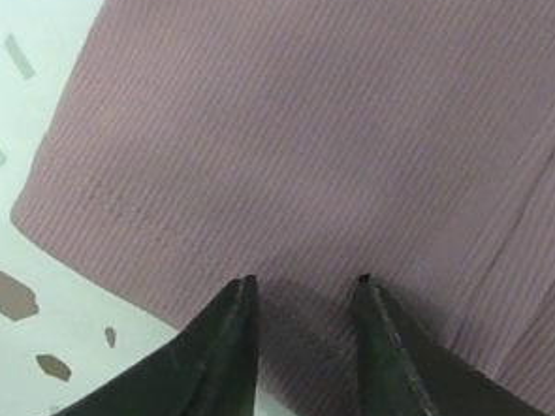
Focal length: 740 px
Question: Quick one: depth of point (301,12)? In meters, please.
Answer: I'd say 0.143 meters.

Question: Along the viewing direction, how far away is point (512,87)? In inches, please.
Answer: Maybe 5.2 inches.

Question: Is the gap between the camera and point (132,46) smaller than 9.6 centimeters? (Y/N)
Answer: N

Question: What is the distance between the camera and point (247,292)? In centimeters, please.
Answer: Point (247,292) sits about 13.6 centimeters away.

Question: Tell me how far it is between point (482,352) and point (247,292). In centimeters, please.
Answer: Close to 4.7 centimeters.

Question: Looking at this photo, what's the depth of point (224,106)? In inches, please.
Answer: About 6.0 inches.

